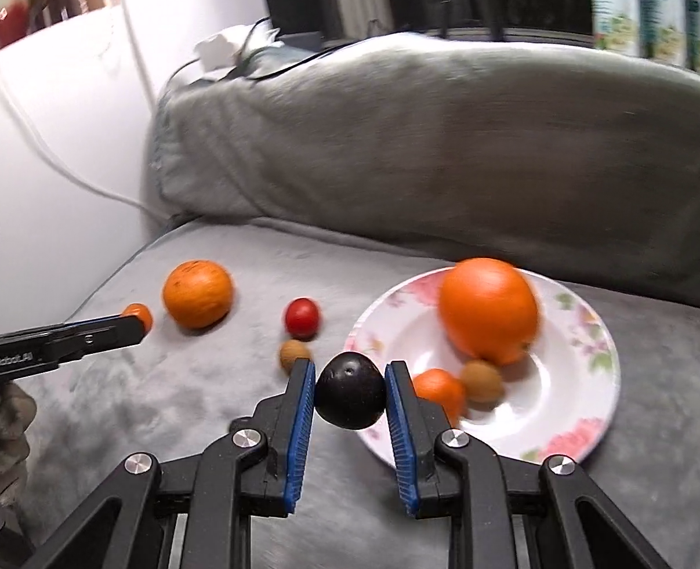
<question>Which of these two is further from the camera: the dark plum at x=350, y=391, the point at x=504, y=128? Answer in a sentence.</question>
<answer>Of the dark plum at x=350, y=391 and the point at x=504, y=128, the one with the larger depth is the point at x=504, y=128.</answer>
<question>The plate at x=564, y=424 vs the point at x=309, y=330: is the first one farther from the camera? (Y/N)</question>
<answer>N</answer>
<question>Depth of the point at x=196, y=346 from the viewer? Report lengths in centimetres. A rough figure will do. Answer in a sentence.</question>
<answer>In this image, the depth of the point at x=196, y=346 is roughly 31 centimetres.</answer>
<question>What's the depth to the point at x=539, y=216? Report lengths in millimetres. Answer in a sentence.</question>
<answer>Seen from the camera, the point at x=539, y=216 lies at a depth of 265 millimetres.</answer>
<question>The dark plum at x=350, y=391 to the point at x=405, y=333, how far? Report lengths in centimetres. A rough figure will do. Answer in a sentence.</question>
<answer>The 3D distance between the dark plum at x=350, y=391 and the point at x=405, y=333 comes to 15 centimetres.</answer>
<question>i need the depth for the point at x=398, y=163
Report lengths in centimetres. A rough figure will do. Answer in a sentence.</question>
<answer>From the lens, the point at x=398, y=163 is about 30 centimetres away.</answer>
